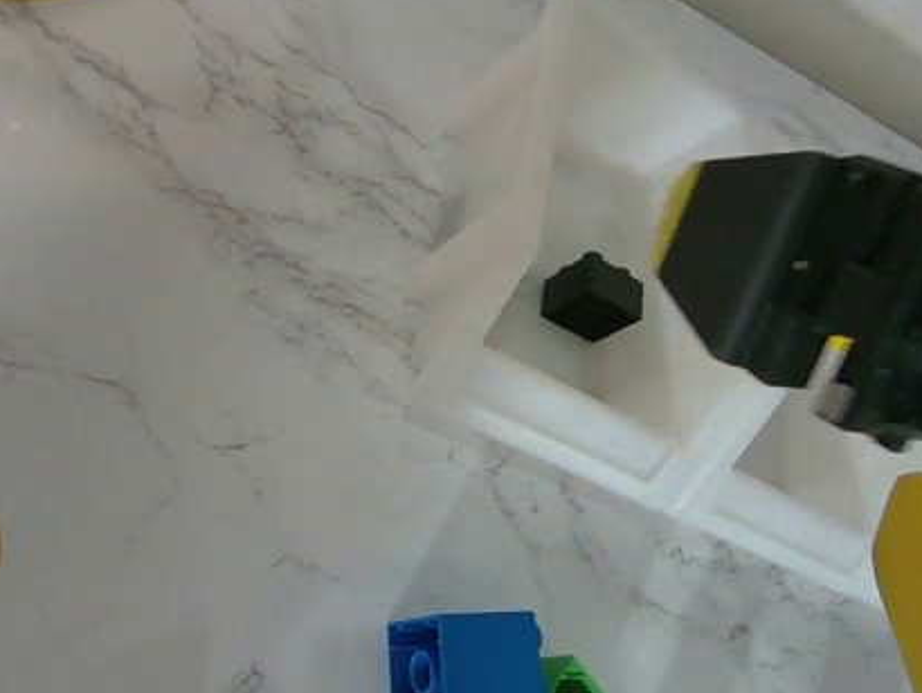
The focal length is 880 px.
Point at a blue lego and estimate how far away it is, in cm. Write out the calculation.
Pixel: (462, 669)
Opposite edges: (389, 674), (539, 667)
Apparent span = sqrt((539 - 389)^2 + (674 - 667)^2) = 150 px
Actual span: about 4.8 cm
Depth = focal length * actual span / apparent span = 880 * 4.8 / 150 = 28.2 cm
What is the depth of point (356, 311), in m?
0.337
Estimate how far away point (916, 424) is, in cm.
21.3
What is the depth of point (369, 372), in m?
0.329
